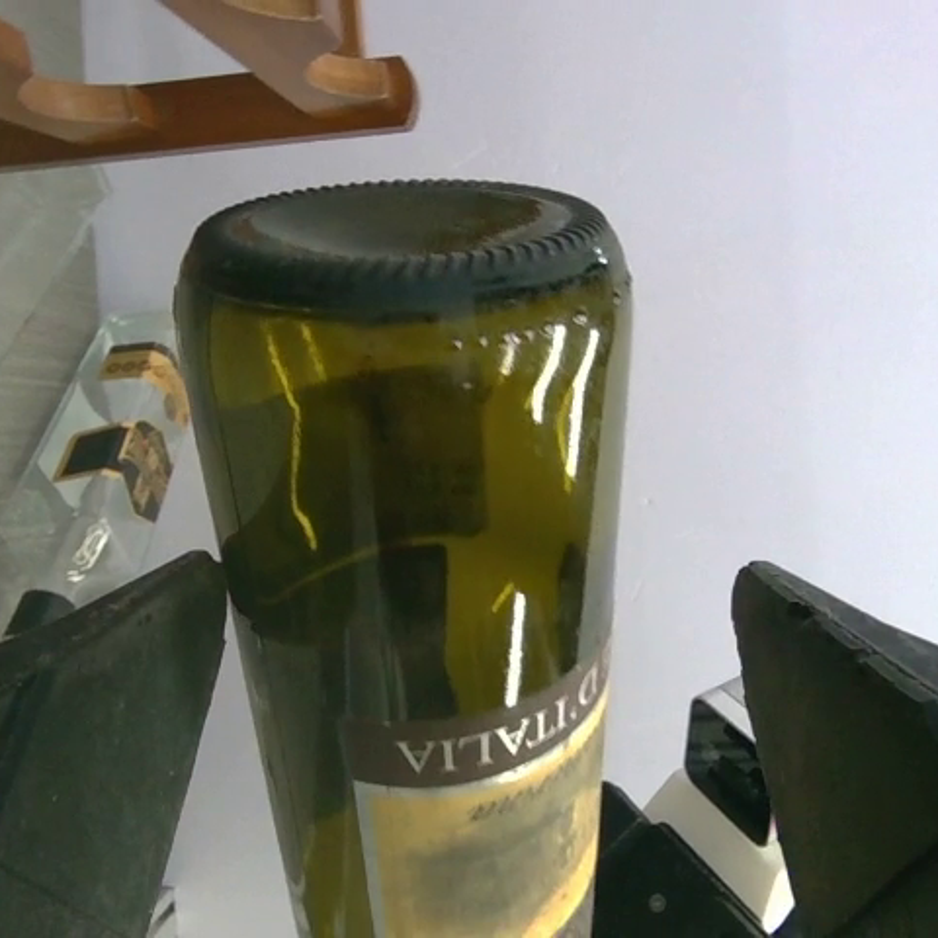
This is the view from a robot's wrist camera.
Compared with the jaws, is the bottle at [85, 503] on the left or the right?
left

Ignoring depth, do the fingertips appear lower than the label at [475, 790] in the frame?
no

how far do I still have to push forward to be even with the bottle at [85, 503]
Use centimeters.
21.6 centimeters

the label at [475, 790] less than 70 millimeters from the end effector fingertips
yes

